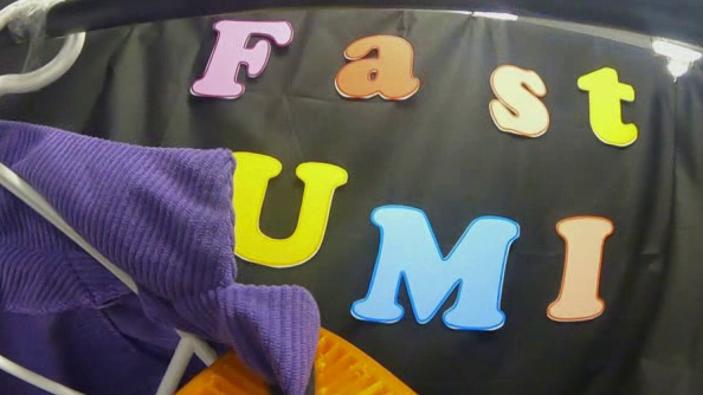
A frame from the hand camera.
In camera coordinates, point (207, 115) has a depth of one hundred three centimetres.
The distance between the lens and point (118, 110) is one hundred four centimetres.
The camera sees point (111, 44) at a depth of one hundred eleven centimetres.
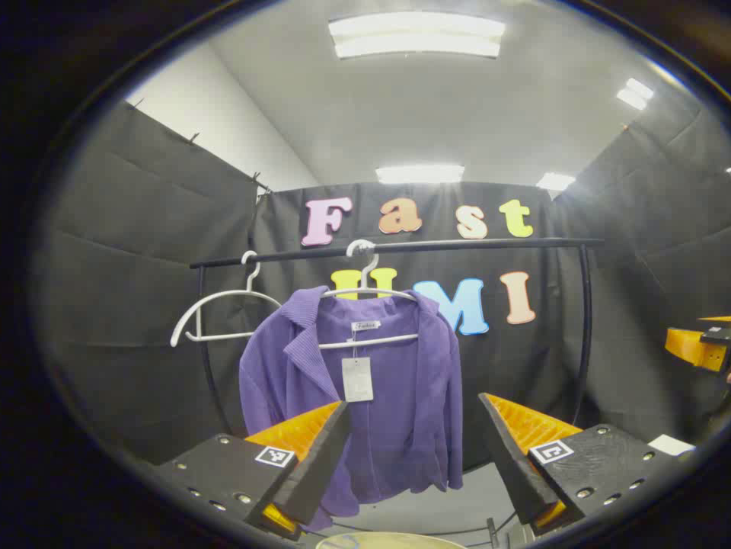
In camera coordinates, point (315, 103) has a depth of one hundred eighty-six centimetres.
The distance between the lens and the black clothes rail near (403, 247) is forty-four centimetres.
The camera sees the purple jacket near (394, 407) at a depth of forty-one centimetres.
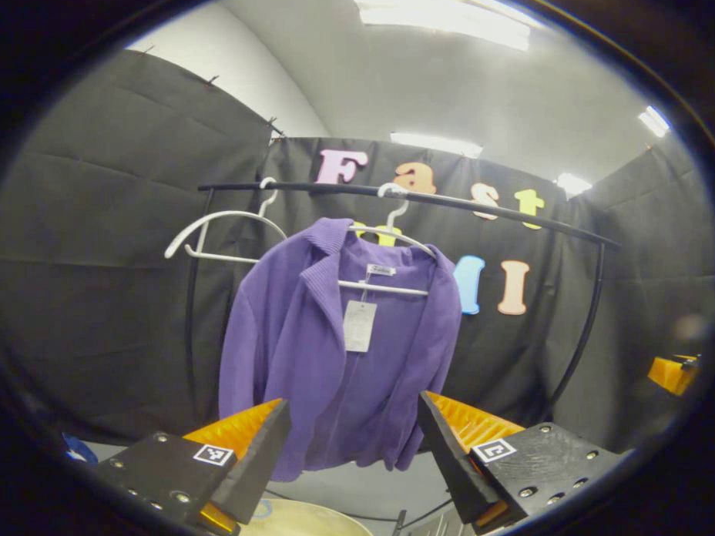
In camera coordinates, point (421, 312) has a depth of forty-four centimetres.
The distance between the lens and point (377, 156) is one hundred thirty-two centimetres.
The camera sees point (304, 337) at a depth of thirty-two centimetres.
